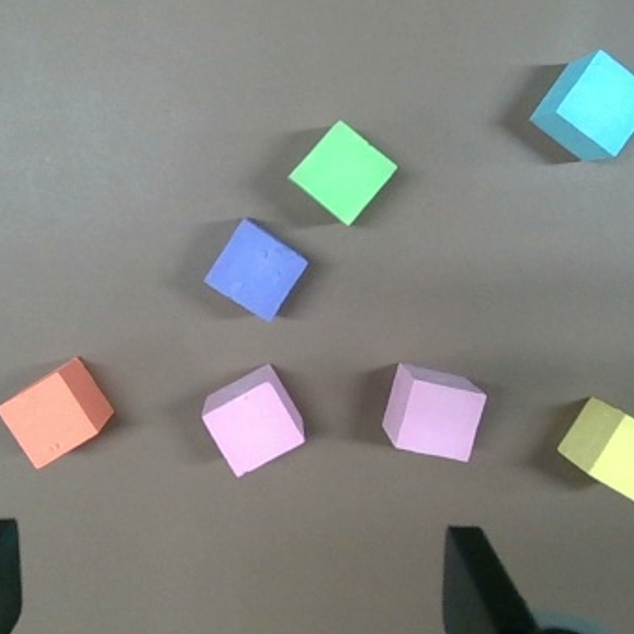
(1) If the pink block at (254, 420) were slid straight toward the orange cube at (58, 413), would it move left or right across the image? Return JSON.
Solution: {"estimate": "left"}
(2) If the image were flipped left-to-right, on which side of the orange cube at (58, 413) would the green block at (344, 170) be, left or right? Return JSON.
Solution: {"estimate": "left"}
